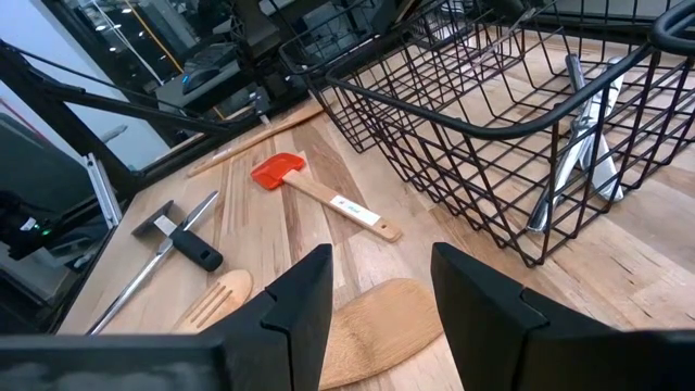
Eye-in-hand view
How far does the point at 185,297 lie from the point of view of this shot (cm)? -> 36.9 centimetres
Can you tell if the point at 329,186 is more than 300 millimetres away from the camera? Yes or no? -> yes
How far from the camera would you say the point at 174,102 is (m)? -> 1.069 metres
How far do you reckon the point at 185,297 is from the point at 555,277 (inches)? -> 13.6 inches
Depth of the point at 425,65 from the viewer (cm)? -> 57.1 centimetres
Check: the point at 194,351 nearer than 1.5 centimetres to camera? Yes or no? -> no
